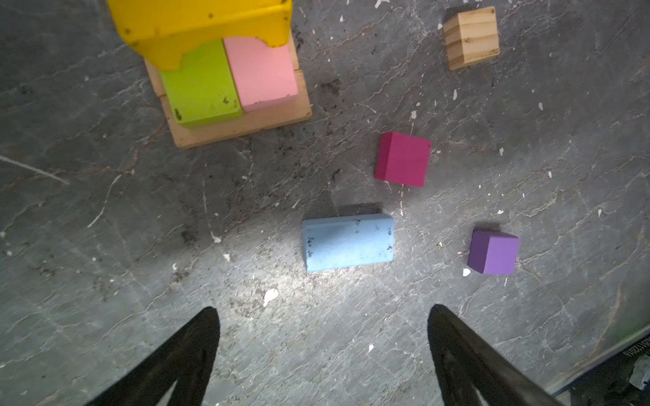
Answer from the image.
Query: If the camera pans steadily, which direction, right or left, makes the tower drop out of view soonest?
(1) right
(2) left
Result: 1
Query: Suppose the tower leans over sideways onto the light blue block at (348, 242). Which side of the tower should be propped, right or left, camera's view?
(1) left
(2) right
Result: 2
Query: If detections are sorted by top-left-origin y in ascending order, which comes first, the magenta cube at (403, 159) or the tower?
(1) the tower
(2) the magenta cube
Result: 1
